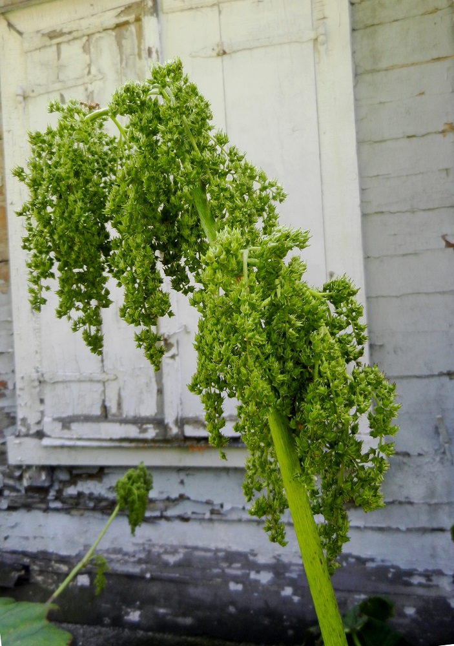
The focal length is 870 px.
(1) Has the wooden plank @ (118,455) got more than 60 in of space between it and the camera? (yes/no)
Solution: yes
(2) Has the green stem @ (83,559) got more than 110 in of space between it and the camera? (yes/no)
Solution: no
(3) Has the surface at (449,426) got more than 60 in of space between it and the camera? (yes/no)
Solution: yes
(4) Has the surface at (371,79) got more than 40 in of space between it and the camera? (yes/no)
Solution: yes
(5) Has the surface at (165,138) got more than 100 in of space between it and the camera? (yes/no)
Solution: no
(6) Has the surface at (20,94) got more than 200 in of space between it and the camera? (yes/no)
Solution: no
